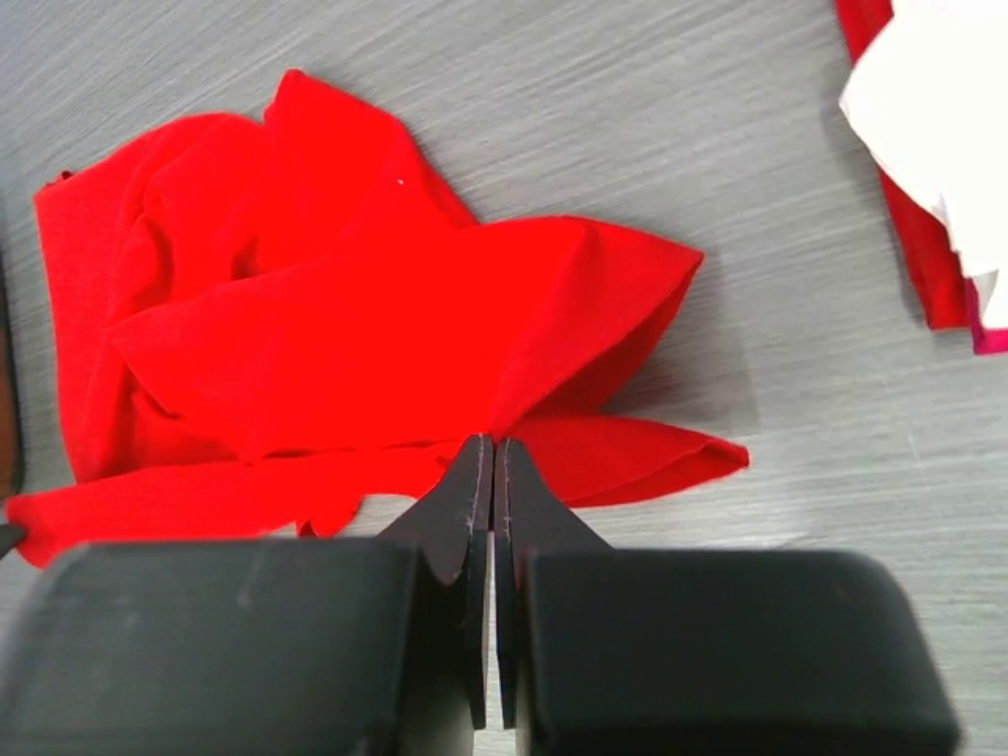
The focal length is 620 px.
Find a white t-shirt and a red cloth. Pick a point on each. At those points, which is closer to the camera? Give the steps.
White t-shirt: pixel (925, 93), depth ~ 20.8 cm
Red cloth: pixel (292, 322), depth ~ 37.8 cm
Compare the depths: 20.8 < 37.8
Closer: white t-shirt
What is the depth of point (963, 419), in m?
0.250
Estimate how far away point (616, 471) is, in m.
0.258
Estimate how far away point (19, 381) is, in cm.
56.5
